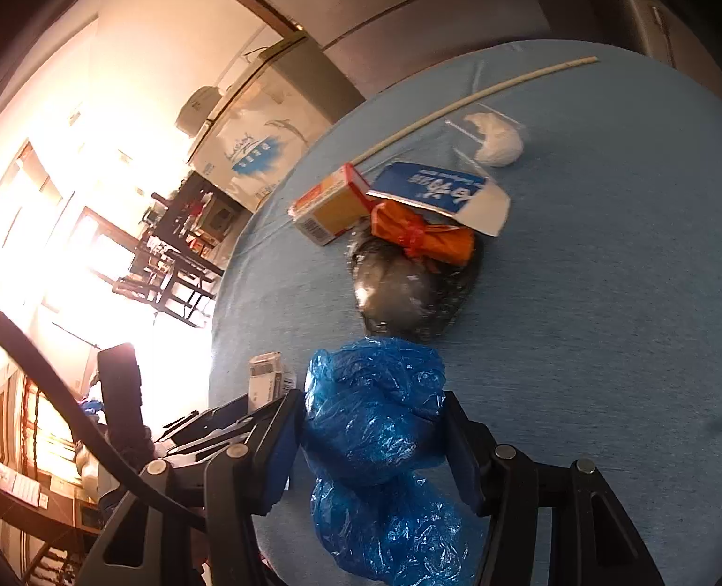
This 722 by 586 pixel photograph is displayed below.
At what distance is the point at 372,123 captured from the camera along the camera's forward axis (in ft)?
1.497

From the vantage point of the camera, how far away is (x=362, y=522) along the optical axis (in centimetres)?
7.9

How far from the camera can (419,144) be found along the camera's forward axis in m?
0.326

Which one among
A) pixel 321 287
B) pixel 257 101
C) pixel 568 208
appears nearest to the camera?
pixel 568 208

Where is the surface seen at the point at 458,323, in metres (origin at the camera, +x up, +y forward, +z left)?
(-0.020, 0.183, -0.065)

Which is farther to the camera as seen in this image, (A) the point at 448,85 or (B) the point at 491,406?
(A) the point at 448,85

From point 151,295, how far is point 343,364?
3017mm

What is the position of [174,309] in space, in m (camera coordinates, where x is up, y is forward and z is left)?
(-0.127, 2.549, 1.954)

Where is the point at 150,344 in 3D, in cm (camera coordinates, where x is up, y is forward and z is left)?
(-70.7, 355.4, 329.7)

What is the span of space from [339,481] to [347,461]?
0.49 inches

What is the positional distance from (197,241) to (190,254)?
4.362 feet

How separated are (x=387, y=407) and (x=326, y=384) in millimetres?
25

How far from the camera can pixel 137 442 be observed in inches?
4.35

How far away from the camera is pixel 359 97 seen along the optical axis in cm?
98.0

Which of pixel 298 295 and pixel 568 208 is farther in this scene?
pixel 298 295

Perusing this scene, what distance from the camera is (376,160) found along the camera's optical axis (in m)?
0.365

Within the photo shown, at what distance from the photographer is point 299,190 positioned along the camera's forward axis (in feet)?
1.580

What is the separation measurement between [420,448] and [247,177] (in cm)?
165.1

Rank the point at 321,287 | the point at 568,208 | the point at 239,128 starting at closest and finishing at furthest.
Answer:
the point at 568,208, the point at 321,287, the point at 239,128

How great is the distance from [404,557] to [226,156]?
164.8 cm

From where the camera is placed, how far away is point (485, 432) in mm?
81

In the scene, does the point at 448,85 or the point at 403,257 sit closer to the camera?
the point at 403,257

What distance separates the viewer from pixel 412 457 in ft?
0.284
